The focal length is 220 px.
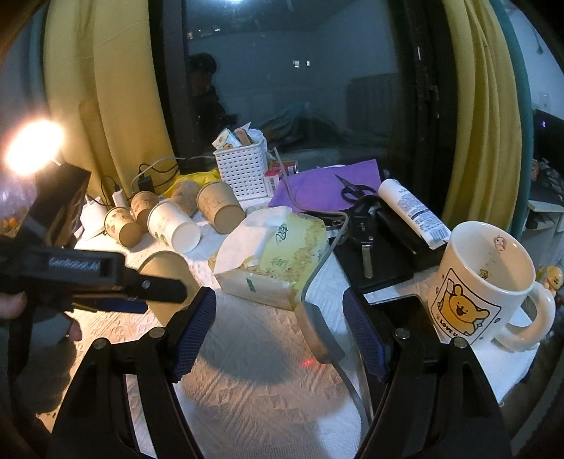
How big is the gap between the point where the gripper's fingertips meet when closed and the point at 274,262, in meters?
0.074

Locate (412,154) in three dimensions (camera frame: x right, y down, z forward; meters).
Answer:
(0.538, -0.308, 0.713)

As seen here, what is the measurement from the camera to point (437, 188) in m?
0.674

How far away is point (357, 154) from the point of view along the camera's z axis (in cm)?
72.5

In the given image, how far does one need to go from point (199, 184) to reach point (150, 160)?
0.177 m

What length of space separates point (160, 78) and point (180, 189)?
32.7 cm

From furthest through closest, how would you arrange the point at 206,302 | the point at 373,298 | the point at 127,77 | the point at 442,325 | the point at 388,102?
the point at 388,102
the point at 127,77
the point at 373,298
the point at 442,325
the point at 206,302

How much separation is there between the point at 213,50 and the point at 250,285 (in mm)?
592

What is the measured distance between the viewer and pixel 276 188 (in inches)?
17.52

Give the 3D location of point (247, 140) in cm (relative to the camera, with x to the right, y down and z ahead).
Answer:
(-6.6, -19.2, 42.9)

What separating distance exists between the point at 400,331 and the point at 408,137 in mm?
890

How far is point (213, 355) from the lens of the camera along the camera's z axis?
6.78 inches

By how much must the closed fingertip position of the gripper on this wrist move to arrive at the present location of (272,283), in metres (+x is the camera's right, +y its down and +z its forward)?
(-0.007, 0.012, 0.068)

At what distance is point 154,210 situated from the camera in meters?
0.327

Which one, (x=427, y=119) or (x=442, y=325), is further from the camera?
(x=427, y=119)

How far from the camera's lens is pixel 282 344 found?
17.8 cm

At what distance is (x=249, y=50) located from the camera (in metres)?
0.443

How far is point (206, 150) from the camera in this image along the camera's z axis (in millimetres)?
545

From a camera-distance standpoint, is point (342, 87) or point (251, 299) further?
point (342, 87)

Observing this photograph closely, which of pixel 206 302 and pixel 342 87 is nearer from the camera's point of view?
pixel 206 302

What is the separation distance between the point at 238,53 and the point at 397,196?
545 mm

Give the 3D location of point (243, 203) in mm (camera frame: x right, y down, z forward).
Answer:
(-75, -57, 450)

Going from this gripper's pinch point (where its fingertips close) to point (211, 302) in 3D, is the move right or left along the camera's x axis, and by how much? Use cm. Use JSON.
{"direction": "left", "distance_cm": 3.7}

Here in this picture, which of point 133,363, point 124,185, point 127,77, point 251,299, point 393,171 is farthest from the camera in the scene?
point 393,171

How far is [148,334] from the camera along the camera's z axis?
6.9 cm

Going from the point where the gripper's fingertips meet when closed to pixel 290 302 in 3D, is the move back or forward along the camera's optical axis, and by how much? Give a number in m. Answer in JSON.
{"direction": "forward", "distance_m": 0.073}

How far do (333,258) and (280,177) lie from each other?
0.234 meters
